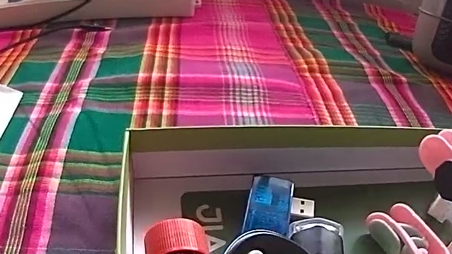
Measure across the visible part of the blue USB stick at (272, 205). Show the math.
True span ≈ 2.1 cm
Edges: (247, 203), (291, 208)
Span in the image = √((291 - 247)² + (208 - 203)²) = 44 px
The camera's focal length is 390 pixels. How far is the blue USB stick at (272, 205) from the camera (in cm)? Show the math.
Depth = focal length · true span / span in the image = 390 · 2.1 / 44 = 18.6 cm
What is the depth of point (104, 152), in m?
0.215
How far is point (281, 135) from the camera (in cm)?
20.6
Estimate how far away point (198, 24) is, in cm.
35.2
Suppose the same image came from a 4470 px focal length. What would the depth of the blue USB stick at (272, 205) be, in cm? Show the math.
Depth = focal length · true span / span in the image = 4470 · 2.1 / 44 = 213.3 cm
